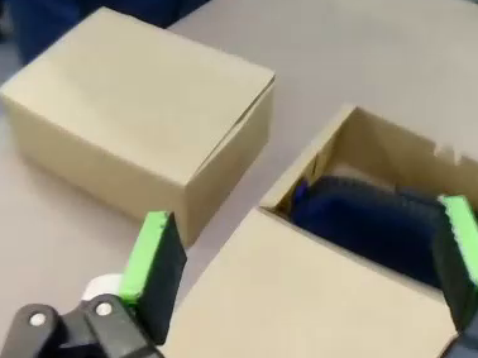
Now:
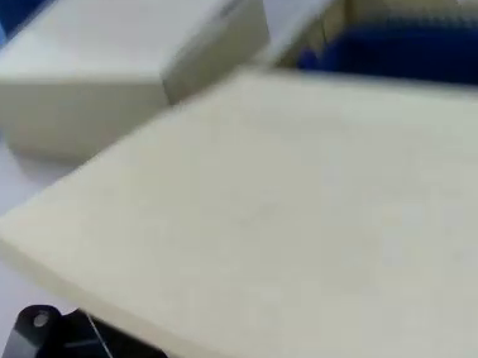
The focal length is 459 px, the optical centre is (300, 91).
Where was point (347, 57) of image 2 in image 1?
[332, 216]
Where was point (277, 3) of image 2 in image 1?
[281, 59]
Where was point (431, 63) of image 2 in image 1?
[392, 240]
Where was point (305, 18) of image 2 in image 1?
[308, 154]
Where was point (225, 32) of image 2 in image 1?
[238, 133]
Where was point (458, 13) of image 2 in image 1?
[430, 162]
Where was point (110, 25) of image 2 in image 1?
[140, 93]
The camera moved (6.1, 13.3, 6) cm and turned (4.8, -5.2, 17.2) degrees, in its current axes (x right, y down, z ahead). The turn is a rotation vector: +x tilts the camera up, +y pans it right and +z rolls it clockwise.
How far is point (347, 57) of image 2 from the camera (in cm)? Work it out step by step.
Match in image 1: (332, 216)
Lens distortion: small
Corrected for the turn = (332, 216) rotated by (-4.8, 5.2, -17.2) degrees = (418, 238)
Shift in y = 238 - 57 = 181 px
Pixels from centre = 238 - 91 = 147 px
Depth = (focal length * move down - pixels from centre * move ahead) / shift = (459 * 13.3 - 147 * 6) / 181 = (6104.7 - 882) / 181 = 5222.7 / 181 = 28.9 cm
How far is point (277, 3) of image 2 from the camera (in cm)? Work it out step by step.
Match in image 1: (281, 59)
Lens distortion: small
Corrected for the turn = (281, 59) rotated by (-4.8, 5.2, -17.2) degrees = (319, 98)
Shift in y = 98 - 3 = 95 px
Pixels from centre = 98 - 91 = 7 px
Depth = (focal length * move down - pixels from centre * move ahead) / shift = (459 * 13.3 - 7 * 6) / 95 = (6104.7 - 42) / 95 = 6062.7 / 95 = 63.8 cm
